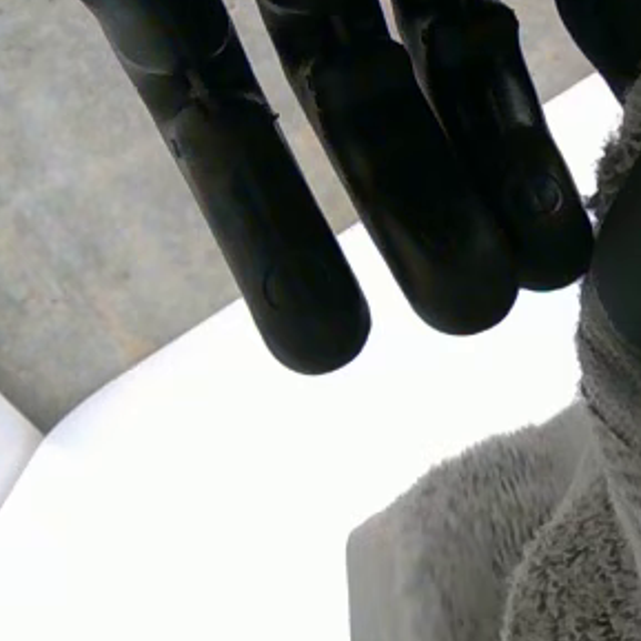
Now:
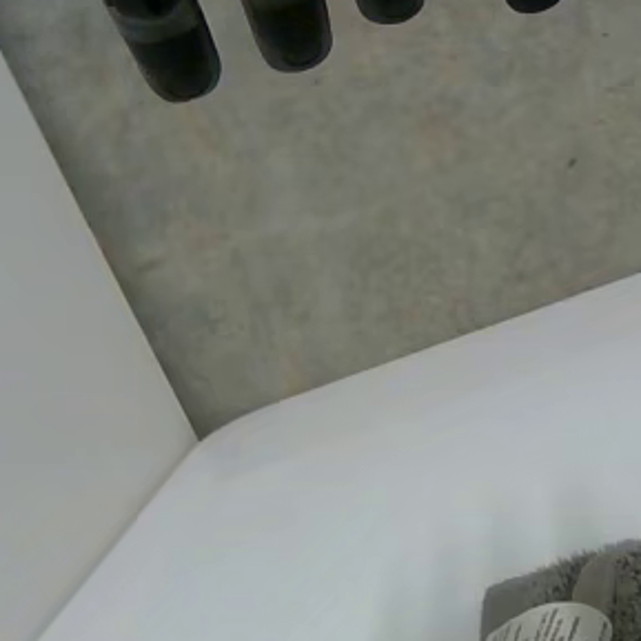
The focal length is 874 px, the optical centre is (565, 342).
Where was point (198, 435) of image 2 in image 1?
[41, 430]
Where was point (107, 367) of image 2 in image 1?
out of view
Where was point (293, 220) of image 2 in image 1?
[76, 167]
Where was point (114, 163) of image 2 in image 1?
out of view
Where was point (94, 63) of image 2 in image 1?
out of view
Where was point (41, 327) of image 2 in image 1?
out of view
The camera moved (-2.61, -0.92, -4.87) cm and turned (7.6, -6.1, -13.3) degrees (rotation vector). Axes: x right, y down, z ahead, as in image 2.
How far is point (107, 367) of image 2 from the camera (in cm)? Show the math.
Match in image 1: out of view, so can't triangulate
Depth by eye ≈ 60.4 cm
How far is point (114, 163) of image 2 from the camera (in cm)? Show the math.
Match in image 1: out of view, so can't triangulate
Depth by eye ≈ 64.7 cm
